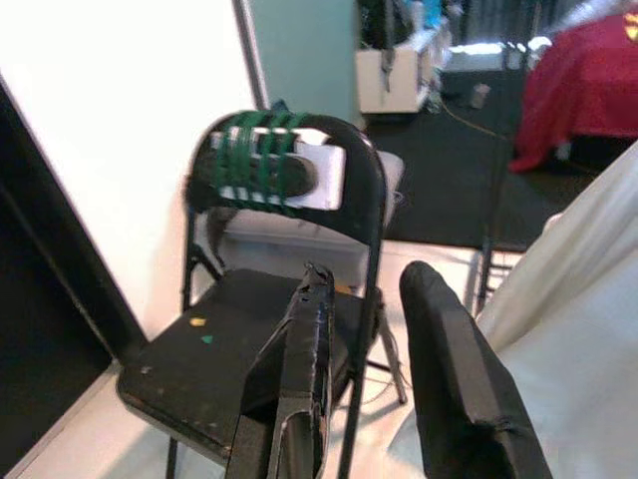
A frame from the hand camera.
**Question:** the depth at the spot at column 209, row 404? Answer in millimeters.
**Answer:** That's 620 millimeters.

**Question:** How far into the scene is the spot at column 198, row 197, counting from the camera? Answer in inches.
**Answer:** About 29.8 inches.

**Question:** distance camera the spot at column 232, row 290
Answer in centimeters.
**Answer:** I'd estimate 83.1 centimeters.

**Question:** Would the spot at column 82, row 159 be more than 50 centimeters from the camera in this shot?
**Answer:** Yep.

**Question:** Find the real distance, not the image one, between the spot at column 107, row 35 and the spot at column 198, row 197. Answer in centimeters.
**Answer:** Estimated: 41.2 centimeters.

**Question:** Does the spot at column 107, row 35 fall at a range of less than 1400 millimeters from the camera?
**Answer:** Yep.

